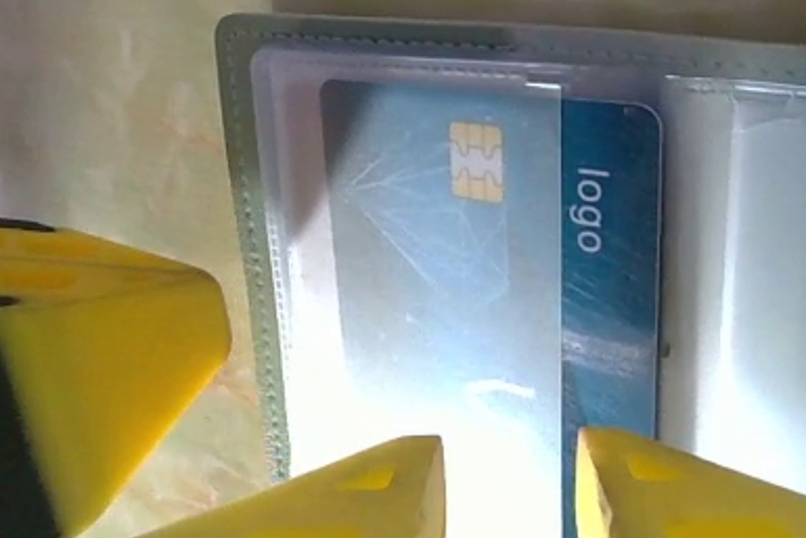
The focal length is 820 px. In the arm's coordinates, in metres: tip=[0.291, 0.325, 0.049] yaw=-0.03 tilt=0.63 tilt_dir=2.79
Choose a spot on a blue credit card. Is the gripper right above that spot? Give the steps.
Blue credit card: at (497, 218)
Where the gripper would land: (608, 381)
Error right in the picture ≈ -0.017 m
Error up in the picture ≈ 0.021 m
Picture right, in the arm's axes = (cos(yaw), sin(yaw)) = (cos(-0.03), sin(-0.03)) = (1.000, -0.030)
Picture up, in the arm's axes = (-sin(yaw), cos(yaw)) = (0.030, 1.000)
Move = error right × picture right + error up × picture up = -0.017 × (1.000, -0.030) + 0.021 × (0.030, 1.000) = (-0.016, 0.022) m
New position = tip + move = (0.291, 0.325) + (-0.016, 0.022) = (0.275, 0.347) m
Distance to move = √((-0.016)² + 0.022²) = 0.027 m
Lined up (within 0.02 m)? 0.027 ≥ 0.02, so no
